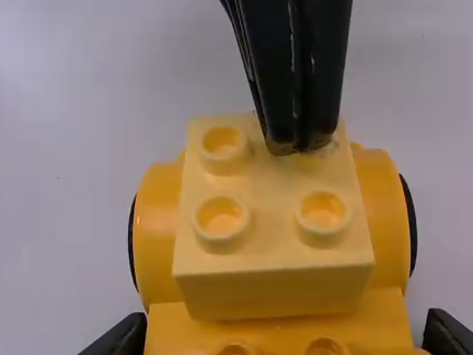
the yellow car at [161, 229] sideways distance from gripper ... Left: 2.5 cm.
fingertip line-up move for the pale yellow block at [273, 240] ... Left: 0.3 cm, then up: 3.3 cm.
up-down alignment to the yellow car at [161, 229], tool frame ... Up: 2.8 cm.
